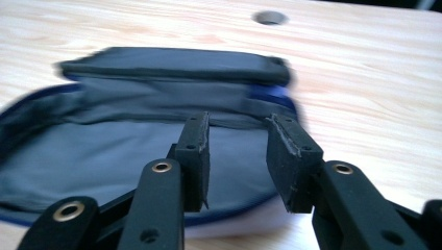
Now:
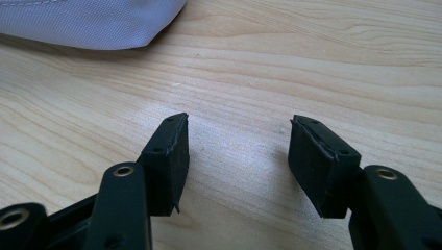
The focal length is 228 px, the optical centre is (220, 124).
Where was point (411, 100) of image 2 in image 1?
hidden
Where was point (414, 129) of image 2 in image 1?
out of view
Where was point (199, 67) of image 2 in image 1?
hidden
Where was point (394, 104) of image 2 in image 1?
hidden
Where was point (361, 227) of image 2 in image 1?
on the gripper
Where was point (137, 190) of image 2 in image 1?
on the gripper
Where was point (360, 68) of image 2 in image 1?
hidden
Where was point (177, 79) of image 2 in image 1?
hidden
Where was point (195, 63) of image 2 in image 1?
hidden
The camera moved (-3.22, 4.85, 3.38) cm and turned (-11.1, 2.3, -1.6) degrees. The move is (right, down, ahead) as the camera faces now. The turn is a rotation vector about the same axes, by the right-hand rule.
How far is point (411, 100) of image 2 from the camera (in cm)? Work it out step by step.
In image 1: hidden, so can't triangulate
Depth by eye ≈ 12.6 cm
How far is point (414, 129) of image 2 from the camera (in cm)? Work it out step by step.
In image 1: out of view, so can't triangulate
Depth by eye ≈ 11.7 cm
